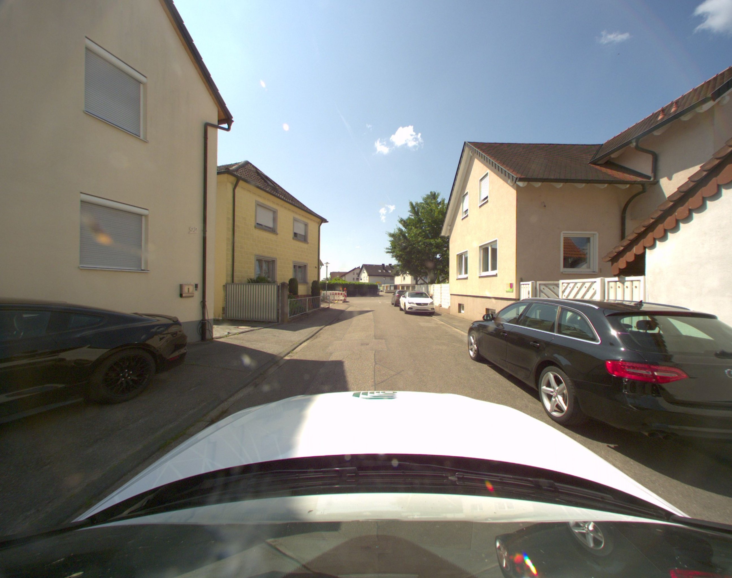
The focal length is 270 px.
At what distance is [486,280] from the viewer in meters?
11.8

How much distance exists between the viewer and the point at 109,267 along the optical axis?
5.48 m

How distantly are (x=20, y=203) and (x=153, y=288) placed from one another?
95.3 inches

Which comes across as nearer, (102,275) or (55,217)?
(55,217)

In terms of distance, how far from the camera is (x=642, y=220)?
14.5ft

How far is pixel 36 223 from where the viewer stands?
4571 mm

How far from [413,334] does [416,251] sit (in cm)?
1712

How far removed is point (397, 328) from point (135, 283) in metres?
7.69

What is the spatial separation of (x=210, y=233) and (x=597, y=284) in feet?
31.2

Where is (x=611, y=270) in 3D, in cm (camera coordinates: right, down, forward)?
(450, -32, 512)

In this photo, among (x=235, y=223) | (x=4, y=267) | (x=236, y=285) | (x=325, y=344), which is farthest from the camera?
(x=235, y=223)

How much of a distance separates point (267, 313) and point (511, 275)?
9704 millimetres

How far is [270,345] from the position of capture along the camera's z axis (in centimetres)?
718

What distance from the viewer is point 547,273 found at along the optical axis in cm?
945

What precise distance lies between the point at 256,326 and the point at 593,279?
404 inches

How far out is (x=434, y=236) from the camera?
84.6 feet

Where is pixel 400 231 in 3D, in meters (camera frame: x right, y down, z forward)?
(2.71, -5.09, 25.05)

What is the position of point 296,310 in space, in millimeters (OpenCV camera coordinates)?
(-3946, 1206, 14527)

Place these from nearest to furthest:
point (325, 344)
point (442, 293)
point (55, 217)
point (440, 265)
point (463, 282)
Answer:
point (55, 217) < point (325, 344) < point (463, 282) < point (442, 293) < point (440, 265)

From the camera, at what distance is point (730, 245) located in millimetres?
3354

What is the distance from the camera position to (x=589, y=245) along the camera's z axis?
9.74 metres

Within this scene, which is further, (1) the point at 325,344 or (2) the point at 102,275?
(1) the point at 325,344

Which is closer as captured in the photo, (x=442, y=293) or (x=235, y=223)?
(x=235, y=223)
